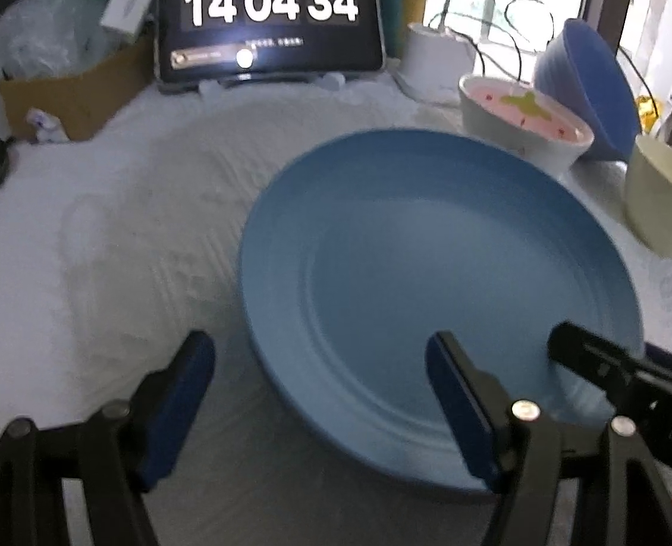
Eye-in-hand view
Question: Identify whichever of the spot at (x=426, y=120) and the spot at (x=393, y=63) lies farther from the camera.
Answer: Farther: the spot at (x=393, y=63)

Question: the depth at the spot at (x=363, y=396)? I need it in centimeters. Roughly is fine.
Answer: Roughly 13 centimetres from the viewpoint.

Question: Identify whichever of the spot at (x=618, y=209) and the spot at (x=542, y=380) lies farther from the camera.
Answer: The spot at (x=618, y=209), I'd say.

